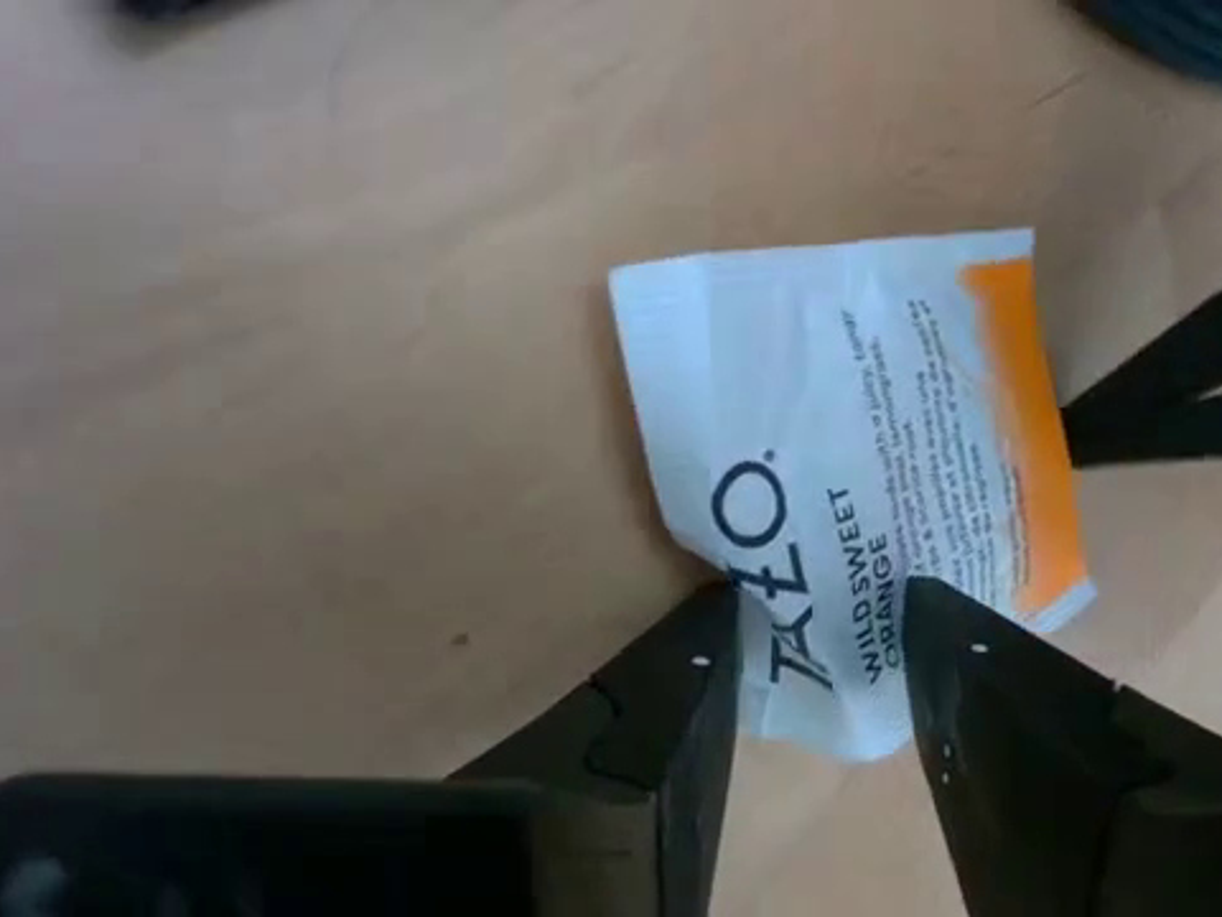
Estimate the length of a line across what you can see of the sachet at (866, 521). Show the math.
Actual size ≈ 6.2 cm
Edges: (818, 248), (905, 740)
Apparent size = √((905 − 818)² + (740 − 248)²) = 500 px
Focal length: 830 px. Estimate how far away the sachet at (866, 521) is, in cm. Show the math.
Depth = focal length × actual size ÷ apparent size = 830 × 6.2 ÷ 500 = 10.3 cm
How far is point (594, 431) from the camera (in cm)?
8.6
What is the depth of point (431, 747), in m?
0.080
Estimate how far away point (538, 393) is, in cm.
8.2
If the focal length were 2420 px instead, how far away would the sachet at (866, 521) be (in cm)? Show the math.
Depth = focal length × actual size ÷ apparent size = 2420 × 6.2 ÷ 500 = 30.0 cm
